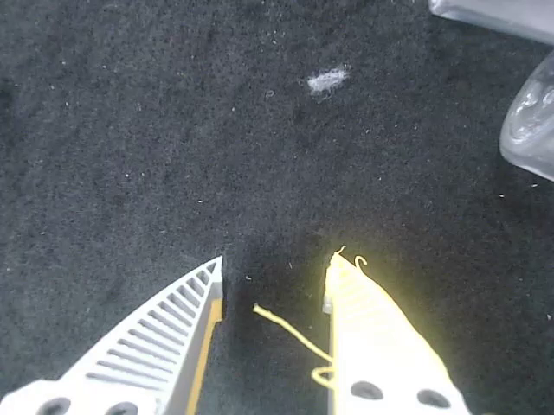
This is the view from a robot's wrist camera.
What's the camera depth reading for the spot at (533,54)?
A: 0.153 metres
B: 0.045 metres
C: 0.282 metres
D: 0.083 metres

A: 0.153 metres

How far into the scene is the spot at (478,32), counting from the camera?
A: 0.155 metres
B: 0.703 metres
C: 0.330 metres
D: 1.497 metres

A: 0.155 metres

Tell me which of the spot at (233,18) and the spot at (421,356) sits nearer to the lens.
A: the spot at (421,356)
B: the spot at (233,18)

A: the spot at (421,356)

